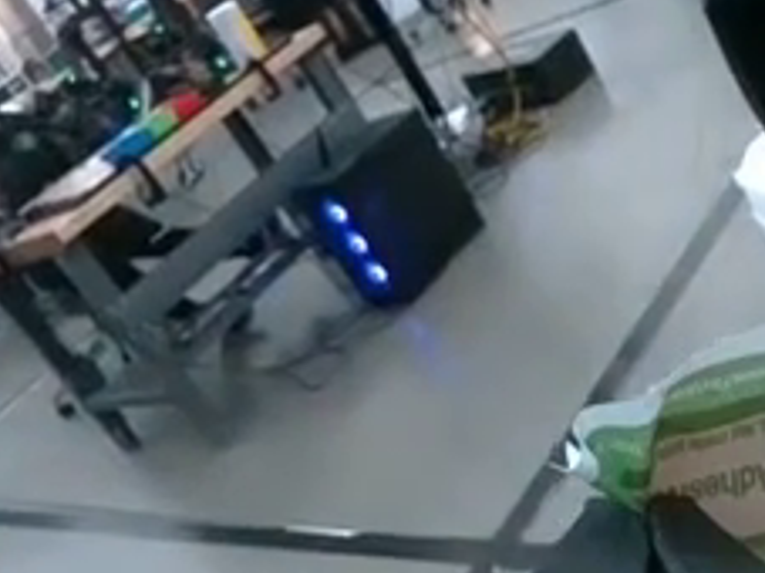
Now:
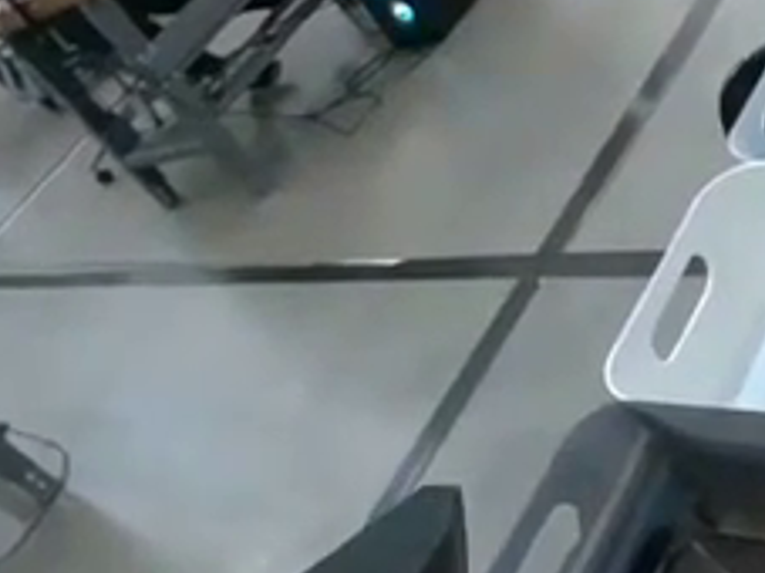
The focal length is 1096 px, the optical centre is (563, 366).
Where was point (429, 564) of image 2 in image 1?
on the gripper
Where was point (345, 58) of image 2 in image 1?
[319, 310]
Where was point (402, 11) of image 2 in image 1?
[376, 272]
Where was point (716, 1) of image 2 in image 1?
[683, 283]
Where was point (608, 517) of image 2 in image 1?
out of view
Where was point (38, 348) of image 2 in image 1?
out of view
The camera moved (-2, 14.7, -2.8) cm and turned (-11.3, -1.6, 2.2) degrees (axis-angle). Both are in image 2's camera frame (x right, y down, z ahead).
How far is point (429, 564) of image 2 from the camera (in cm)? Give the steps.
Match in image 1: it moves with the camera, so can't triangulate
Depth ~ 8.7 cm
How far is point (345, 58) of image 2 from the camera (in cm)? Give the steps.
Match in image 1: (319, 310)
Lens distortion: small
Corrected for the turn = (319, 310) rotated by (11.3, 1.6, -2.2) degrees = (338, 98)
Disparity in y = 98 - 58 = 40 px
Pixels from centre = 98 - 366 = -268 px
Depth = (focal length * move down - pixels from centre * move ahead) / disparity = (1096 * 14.7 - (-268) * (-2.8)) / 40 = (16111.2 - 750.4) / 40 = 15360.8 / 40 = 384.0 cm
